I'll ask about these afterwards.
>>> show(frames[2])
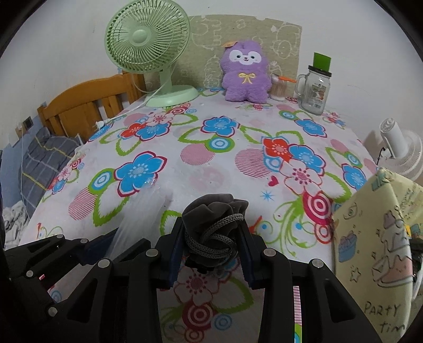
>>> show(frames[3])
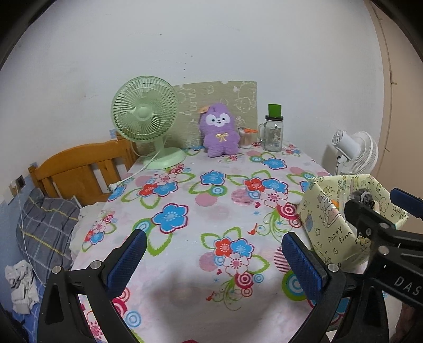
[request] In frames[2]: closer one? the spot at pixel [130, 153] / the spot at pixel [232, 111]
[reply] spot at pixel [130, 153]
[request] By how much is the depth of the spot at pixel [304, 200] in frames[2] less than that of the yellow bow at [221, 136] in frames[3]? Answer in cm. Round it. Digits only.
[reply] 39
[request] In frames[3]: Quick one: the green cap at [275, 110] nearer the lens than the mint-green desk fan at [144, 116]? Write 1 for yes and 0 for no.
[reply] 0
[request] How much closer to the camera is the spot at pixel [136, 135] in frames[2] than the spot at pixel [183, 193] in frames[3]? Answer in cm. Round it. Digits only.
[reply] 12
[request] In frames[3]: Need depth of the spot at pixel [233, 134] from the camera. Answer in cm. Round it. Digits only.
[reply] 59
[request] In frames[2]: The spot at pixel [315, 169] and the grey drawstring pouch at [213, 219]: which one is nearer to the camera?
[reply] grey drawstring pouch at [213, 219]
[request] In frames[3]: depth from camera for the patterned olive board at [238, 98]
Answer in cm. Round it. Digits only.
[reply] 62
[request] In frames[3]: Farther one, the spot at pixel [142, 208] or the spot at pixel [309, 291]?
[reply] spot at pixel [142, 208]
